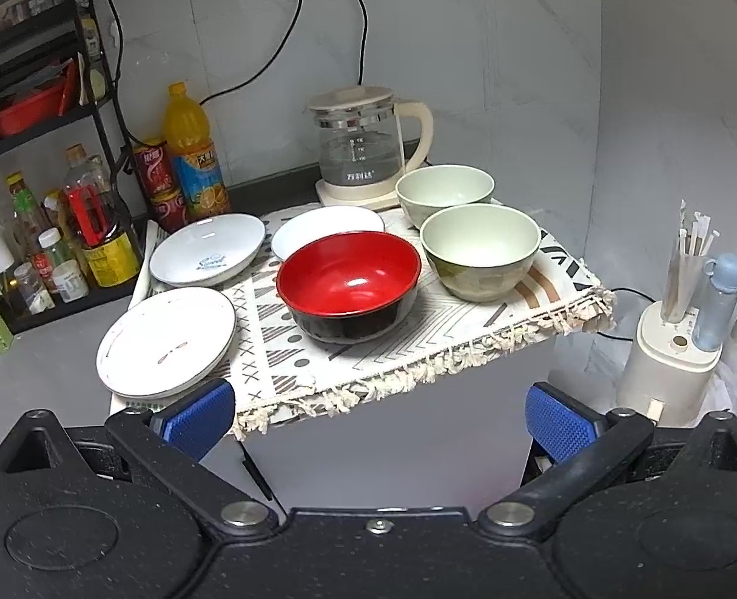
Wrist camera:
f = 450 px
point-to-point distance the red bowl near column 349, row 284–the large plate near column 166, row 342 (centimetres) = 25
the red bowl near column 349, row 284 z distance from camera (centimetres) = 56
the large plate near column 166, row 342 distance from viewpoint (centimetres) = 54
